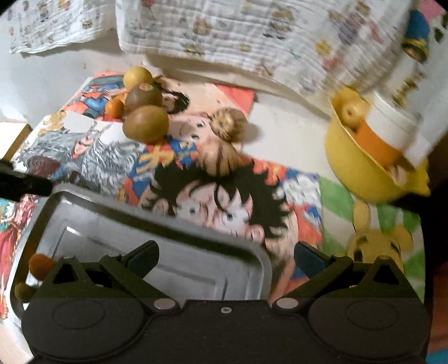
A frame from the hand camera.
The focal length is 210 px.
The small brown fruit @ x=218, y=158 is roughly 4.7 cm across.
